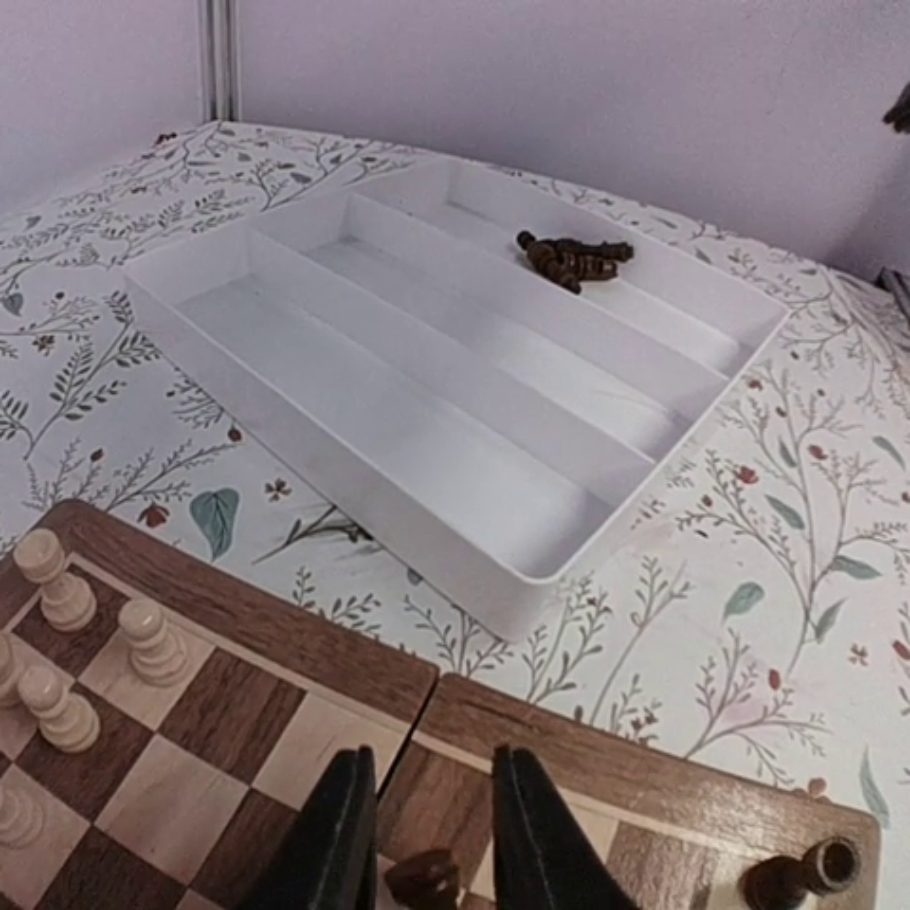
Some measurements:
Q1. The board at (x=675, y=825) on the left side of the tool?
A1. Nope

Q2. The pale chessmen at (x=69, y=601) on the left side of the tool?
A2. Yep

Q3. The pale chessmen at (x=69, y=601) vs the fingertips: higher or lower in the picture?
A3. Higher

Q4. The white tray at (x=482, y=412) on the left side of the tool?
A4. Nope

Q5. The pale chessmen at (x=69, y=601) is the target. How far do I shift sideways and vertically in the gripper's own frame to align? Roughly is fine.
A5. Left by 10 centimetres; down by 2 centimetres

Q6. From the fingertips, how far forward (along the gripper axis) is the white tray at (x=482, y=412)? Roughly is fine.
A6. 20 centimetres

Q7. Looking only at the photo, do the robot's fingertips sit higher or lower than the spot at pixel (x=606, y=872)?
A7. Higher

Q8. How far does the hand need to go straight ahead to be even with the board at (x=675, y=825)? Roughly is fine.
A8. 2 centimetres

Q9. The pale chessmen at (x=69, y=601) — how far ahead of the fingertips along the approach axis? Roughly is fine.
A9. 6 centimetres

